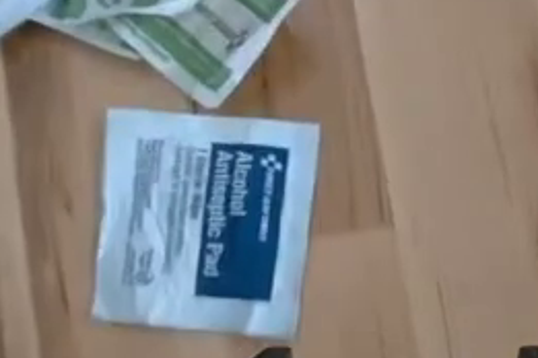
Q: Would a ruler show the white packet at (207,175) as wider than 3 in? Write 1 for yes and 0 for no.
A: 0
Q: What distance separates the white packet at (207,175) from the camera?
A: Approximately 15.8 cm.
